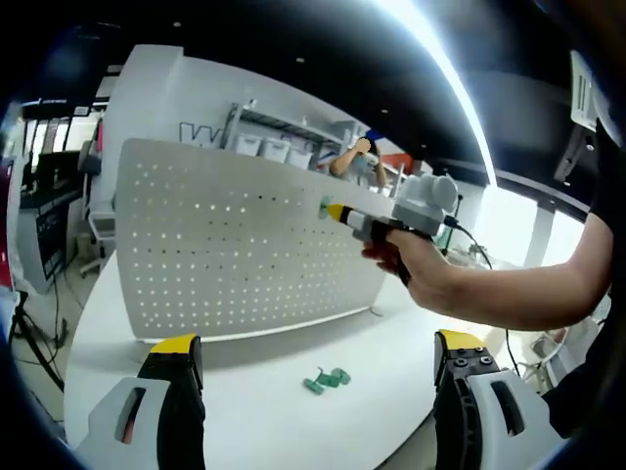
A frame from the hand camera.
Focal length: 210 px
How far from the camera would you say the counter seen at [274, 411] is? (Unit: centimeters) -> 25.0 centimeters
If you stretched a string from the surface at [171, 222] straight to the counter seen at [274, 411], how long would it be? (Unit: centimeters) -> 34.3 centimeters
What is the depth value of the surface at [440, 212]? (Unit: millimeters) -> 211 millimeters
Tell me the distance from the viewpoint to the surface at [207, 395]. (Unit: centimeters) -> 23.8 centimeters
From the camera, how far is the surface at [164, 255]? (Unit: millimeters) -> 266 millimeters
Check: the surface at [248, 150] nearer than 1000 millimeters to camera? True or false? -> False
